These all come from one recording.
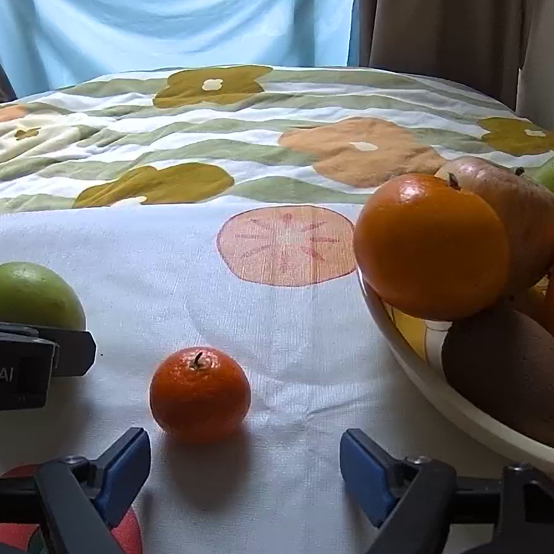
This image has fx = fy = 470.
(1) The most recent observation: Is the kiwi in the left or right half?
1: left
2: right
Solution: 2
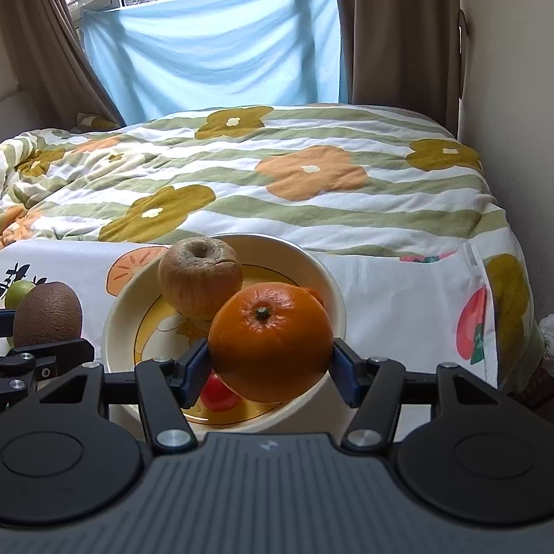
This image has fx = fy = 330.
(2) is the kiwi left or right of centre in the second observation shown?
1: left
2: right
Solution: 1
